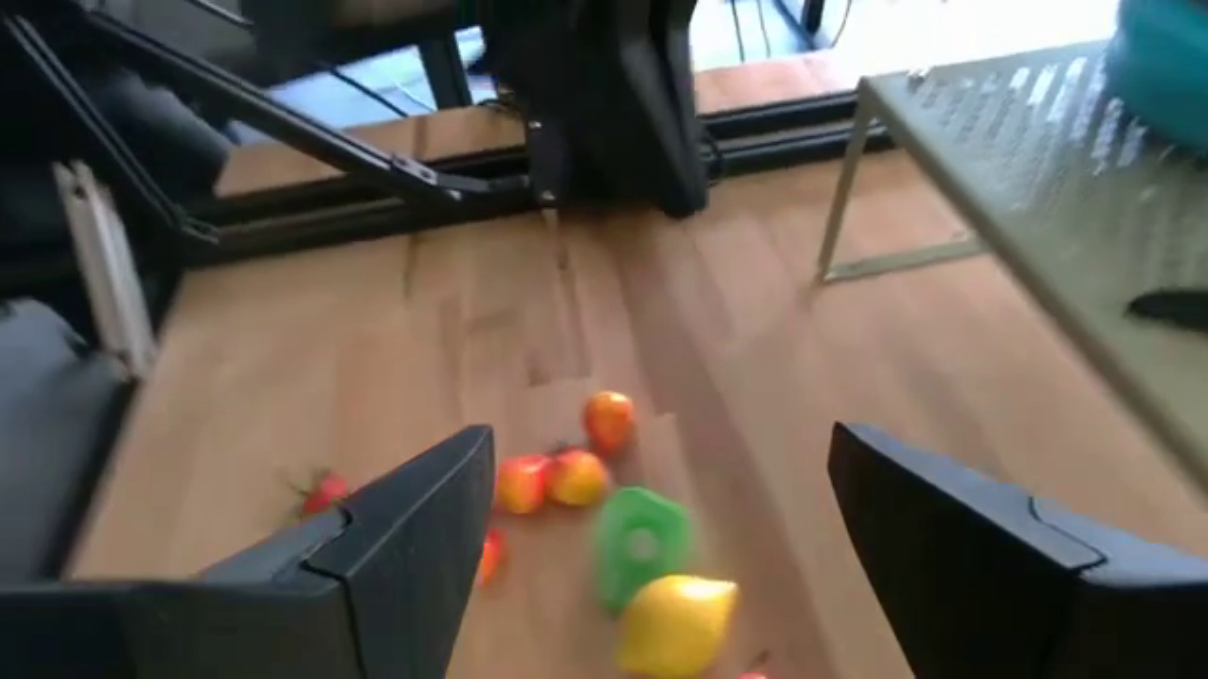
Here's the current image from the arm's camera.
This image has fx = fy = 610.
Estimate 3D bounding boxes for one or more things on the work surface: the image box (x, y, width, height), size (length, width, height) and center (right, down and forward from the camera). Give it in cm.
red and yellow fruit: [583, 390, 51, 66]; [2.5, 2.4, 3.0]; [0.3, 5.1, 36.4] cm

